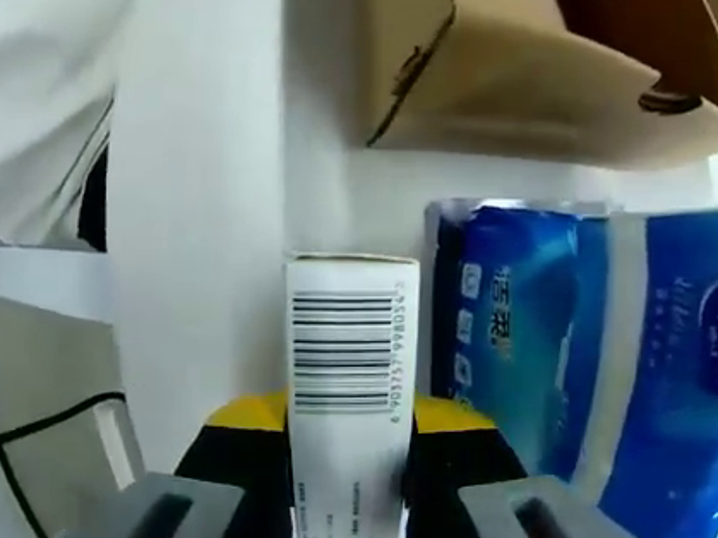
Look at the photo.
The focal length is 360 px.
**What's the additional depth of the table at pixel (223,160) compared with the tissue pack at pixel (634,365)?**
around 79 mm

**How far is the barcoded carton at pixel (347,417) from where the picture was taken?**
around 76 mm

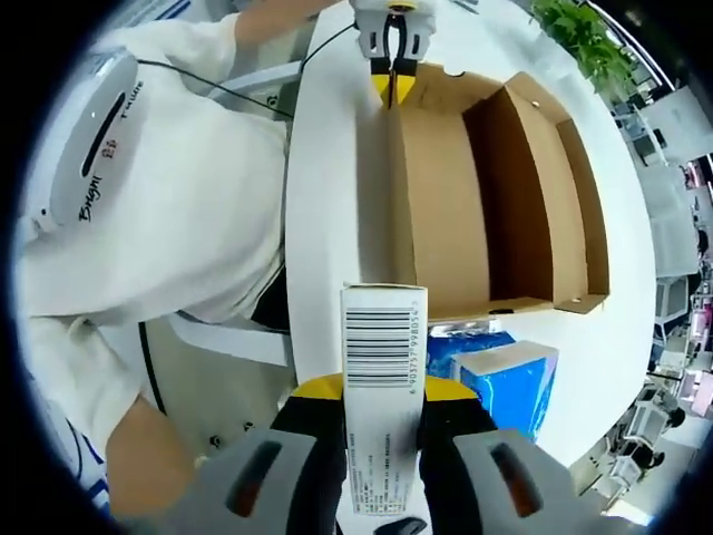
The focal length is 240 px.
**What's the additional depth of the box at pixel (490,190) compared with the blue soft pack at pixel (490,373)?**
around 140 mm

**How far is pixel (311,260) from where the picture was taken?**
around 248 mm

